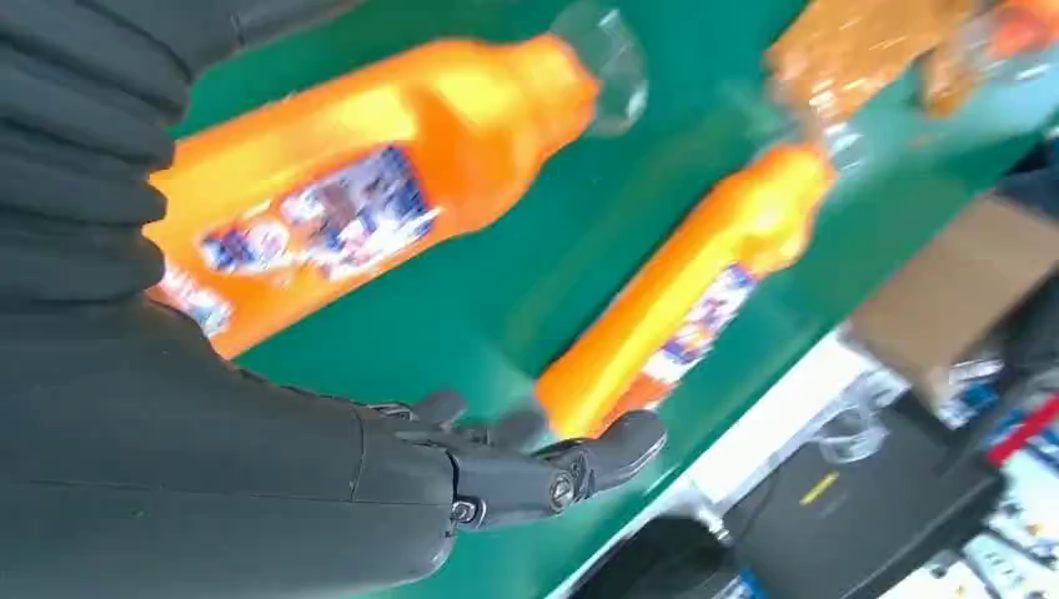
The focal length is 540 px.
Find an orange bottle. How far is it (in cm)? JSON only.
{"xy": [741, 237], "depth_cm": 36.3}
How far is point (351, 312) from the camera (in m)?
0.309
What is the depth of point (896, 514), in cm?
77.0
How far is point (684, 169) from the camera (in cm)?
38.0
